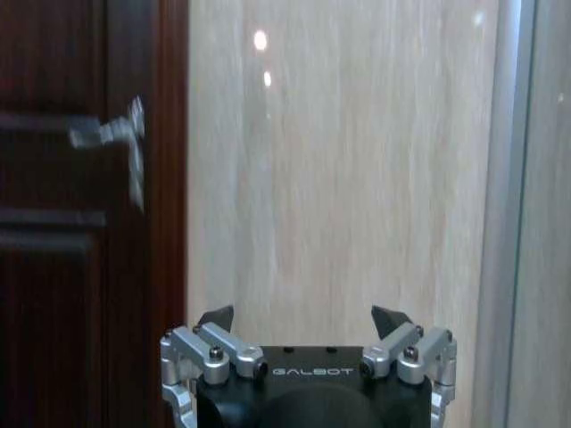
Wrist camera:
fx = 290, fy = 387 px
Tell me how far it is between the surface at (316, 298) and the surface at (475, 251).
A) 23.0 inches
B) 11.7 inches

B

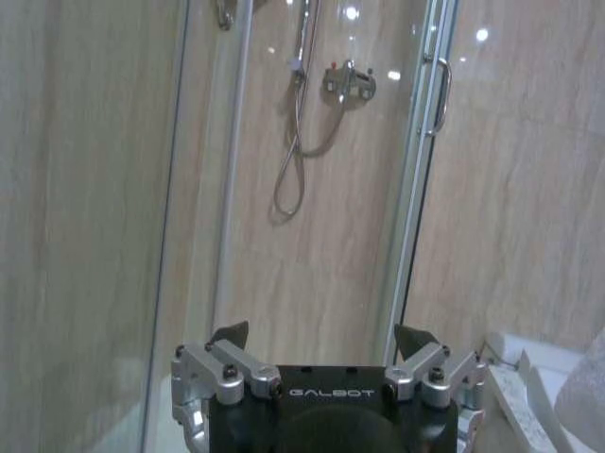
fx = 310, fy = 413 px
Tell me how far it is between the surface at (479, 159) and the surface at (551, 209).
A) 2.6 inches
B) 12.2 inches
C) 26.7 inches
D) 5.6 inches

B

